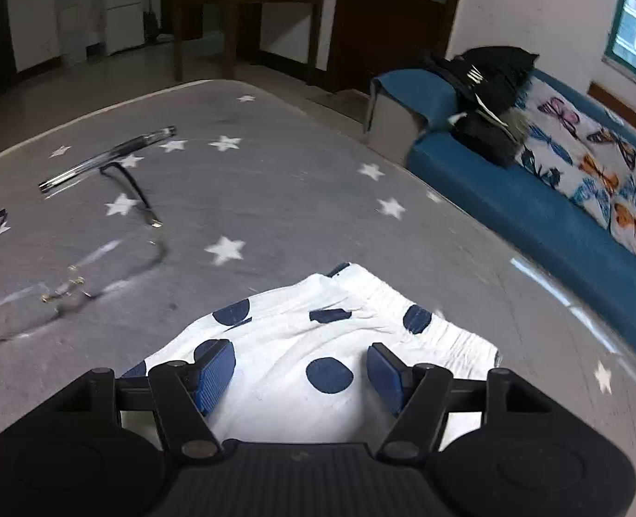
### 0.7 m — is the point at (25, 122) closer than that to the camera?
nope

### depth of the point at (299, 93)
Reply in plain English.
The distance from the camera to the point at (299, 93) comes out to 2.24 m.

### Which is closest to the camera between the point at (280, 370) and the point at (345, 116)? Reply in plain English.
Looking at the point at (280, 370) and the point at (345, 116), the camera sits closer to the point at (280, 370).

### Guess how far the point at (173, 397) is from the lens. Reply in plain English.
In camera coordinates, the point at (173, 397) has a depth of 0.07 m.

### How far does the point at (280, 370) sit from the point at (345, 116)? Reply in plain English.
A string stretched from the point at (345, 116) to the point at (280, 370) would measure 2.09 m.

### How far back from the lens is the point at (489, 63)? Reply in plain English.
In this image, the depth of the point at (489, 63) is roughly 1.22 m.

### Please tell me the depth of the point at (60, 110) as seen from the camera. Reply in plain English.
The distance from the camera to the point at (60, 110) is 1.94 m.

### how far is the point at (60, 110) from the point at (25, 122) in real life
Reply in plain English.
Straight-line distance, the point at (25, 122) to the point at (60, 110): 0.33 m.

